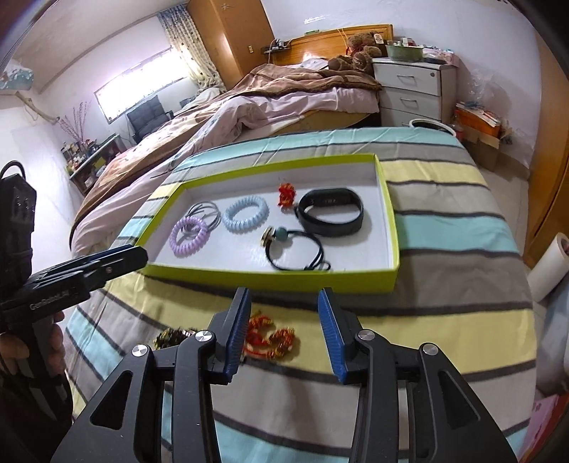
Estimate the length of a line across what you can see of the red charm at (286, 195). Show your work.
Actual size ≈ 2.7 cm
Edges: (286, 207), (287, 183)
Size in the image = √((287 - 286)² + (207 - 183)²) = 24 px
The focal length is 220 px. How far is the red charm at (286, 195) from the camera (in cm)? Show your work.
Distance from the camera = focal length · actual size / size in the image = 220 · 2.7 / 24 = 24.8 cm
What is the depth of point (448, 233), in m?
0.158
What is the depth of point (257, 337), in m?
0.148
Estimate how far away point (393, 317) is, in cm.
13.4
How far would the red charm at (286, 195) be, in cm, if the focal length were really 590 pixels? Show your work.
Distance from the camera = focal length · actual size / size in the image = 590 · 2.7 / 24 = 66.4 cm
